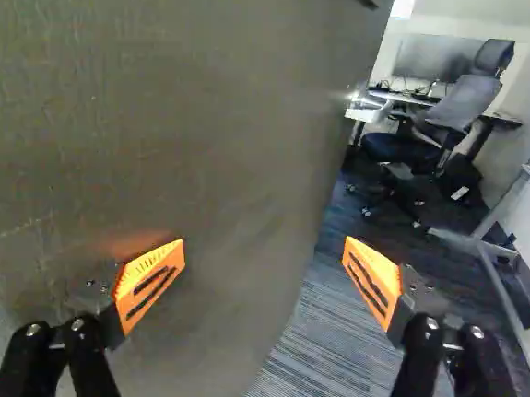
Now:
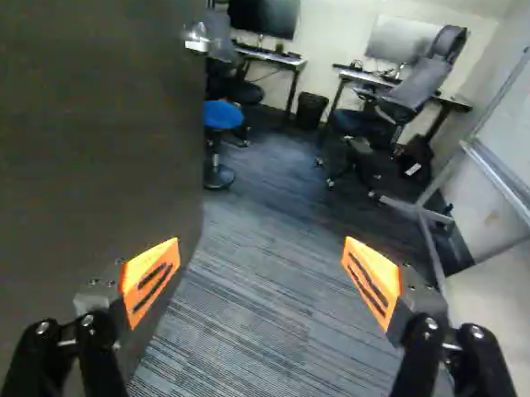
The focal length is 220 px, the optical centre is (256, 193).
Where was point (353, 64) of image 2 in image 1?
[379, 85]
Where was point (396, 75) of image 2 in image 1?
[429, 93]
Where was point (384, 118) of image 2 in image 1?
[426, 141]
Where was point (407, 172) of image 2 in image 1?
[453, 197]
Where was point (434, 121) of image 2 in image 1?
[476, 139]
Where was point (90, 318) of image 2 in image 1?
on the gripper
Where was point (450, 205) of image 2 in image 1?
[511, 235]
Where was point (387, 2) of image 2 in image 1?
[413, 21]
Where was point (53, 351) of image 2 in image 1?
on the gripper
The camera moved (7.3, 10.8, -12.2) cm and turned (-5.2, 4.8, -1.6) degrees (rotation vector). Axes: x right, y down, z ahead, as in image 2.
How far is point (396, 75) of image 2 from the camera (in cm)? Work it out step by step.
Match in image 1: (429, 93)
Lens distortion: small
Corrected for the turn = (429, 93) rotated by (5.2, -4.8, 1.6) degrees = (411, 80)
Parallax in x = 411 - 396 = 15 px
Pixels from centre = 411 - 256 = 155 px
Depth = (focal length * move right - pixels from centre * move ahead) / parallax = (220 * 7.3 - 155 * (-12.2)) / 15 = (1606 - (-1891)) / 15 = 3497 / 15 = 233.1 cm
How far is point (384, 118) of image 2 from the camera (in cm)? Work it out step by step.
Match in image 1: (426, 141)
Lens distortion: small
Corrected for the turn = (426, 141) rotated by (5.2, -4.8, 1.6) degrees = (403, 128)
Parallax in x = 403 - 384 = 19 px
Pixels from centre = 403 - 256 = 147 px
Depth = (focal length * move right - pixels from centre * move ahead) / parallax = (220 * 7.3 - 147 * (-12.2)) / 19 = (1606 - (-1793.4)) / 19 = 3399.4 / 19 = 178.9 cm
